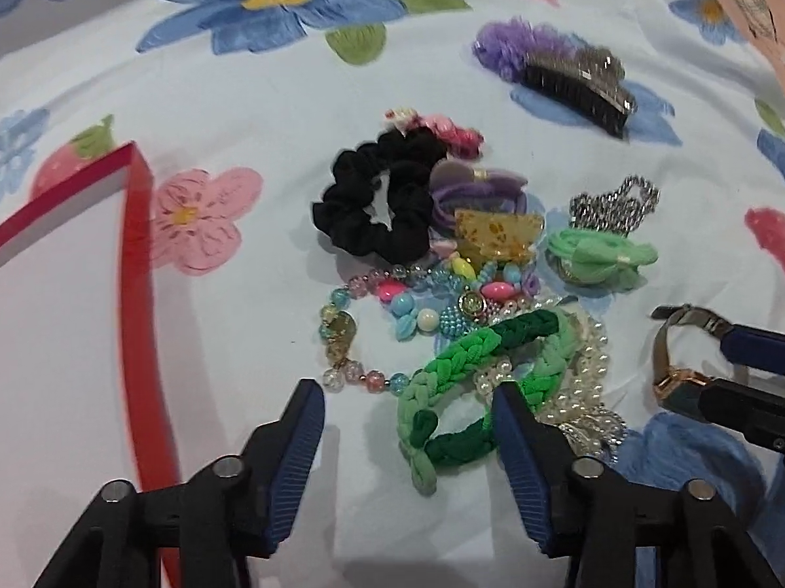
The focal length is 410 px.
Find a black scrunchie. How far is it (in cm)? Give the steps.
Position in the image: (410, 157)
Opposite edges: (335, 182), (432, 200)
Apparent size = sqrt((432 - 335)^2 + (200 - 182)^2) = 99 px
Actual size: about 4.5 cm
Distance = focal length * actual size / apparent size = 410 * 4.5 / 99 = 18.6 cm
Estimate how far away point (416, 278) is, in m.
0.177
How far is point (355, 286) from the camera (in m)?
0.175
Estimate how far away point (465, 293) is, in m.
0.166
